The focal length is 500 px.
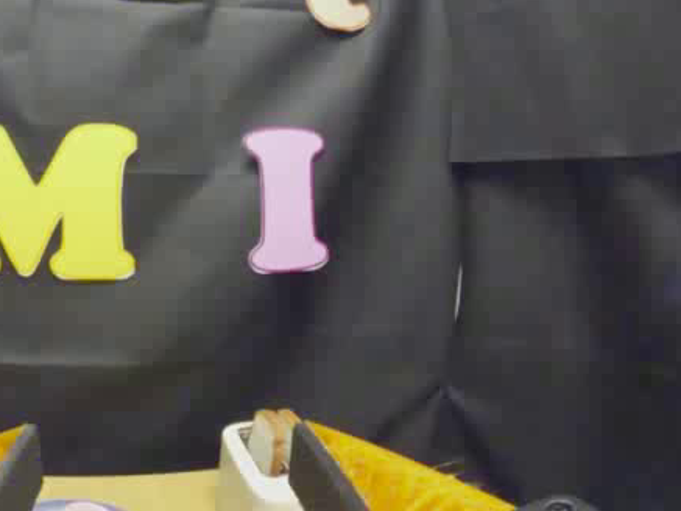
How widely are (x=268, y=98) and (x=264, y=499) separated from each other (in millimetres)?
735

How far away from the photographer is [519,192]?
2.906ft

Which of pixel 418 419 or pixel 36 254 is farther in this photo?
pixel 418 419

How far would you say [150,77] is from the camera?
2.458 ft

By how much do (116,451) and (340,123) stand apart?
79.7cm

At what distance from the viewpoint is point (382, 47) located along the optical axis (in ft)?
2.98

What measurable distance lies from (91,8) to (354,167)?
22.94 inches

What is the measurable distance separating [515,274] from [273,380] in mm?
504

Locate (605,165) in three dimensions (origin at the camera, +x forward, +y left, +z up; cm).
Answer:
(72.1, -44.7, 14.4)

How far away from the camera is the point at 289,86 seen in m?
0.88

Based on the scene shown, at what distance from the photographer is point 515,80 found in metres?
0.83

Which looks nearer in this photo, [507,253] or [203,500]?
[203,500]

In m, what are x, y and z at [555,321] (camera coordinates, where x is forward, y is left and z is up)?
(0.827, -0.392, -0.138)

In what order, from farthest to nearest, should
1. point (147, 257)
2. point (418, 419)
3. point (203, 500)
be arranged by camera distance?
point (418, 419), point (147, 257), point (203, 500)

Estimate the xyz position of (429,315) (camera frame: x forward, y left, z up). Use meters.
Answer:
(1.005, -0.185, -0.138)

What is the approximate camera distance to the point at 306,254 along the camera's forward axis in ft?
3.02

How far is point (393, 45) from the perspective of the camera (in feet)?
3.03

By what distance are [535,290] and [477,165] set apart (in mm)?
299

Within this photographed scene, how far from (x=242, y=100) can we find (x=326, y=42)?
0.760 feet

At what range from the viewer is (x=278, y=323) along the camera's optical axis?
919 mm

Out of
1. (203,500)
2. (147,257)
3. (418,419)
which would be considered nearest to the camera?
(203,500)

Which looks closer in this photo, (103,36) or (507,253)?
(103,36)

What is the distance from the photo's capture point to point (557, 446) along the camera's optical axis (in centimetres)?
78.4
